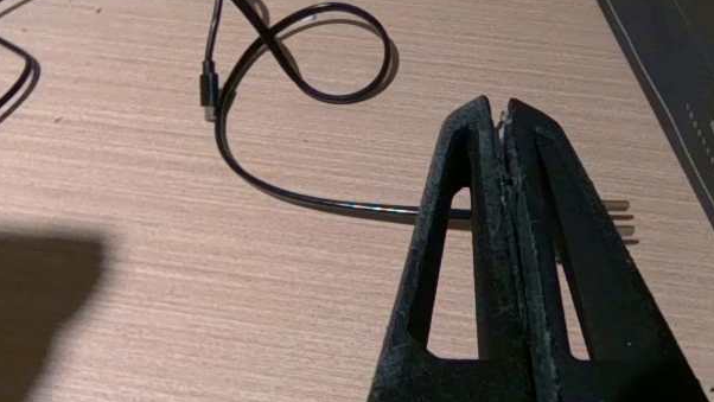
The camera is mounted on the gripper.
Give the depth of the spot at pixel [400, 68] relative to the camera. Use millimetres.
Around 407mm.
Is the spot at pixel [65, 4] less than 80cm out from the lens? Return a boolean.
True
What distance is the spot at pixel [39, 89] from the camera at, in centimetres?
Around 40.4cm.
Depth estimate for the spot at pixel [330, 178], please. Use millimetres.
Around 362mm.
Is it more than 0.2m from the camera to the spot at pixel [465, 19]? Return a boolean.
True
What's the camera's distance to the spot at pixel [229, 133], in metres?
Around 0.381m.
